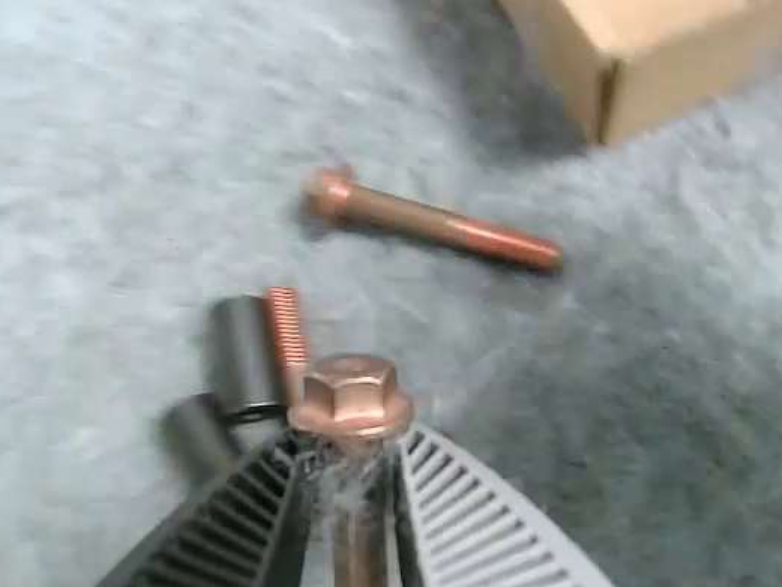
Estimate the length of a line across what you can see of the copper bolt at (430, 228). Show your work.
Actual span ≈ 7.2 cm
Endpoints: (307, 184), (544, 270)
Span in the image = √((544 − 307)² + (270 − 184)²) = 252 px
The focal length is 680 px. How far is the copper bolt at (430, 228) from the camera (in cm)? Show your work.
Depth = focal length × actual span / span in the image = 680 × 7.2 / 252 = 19.4 cm
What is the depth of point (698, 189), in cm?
18.5
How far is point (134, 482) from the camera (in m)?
0.20
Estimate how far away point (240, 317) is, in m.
0.19
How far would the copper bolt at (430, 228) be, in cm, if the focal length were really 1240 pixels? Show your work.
Depth = focal length × actual span / span in the image = 1240 × 7.2 / 252 = 35.4 cm
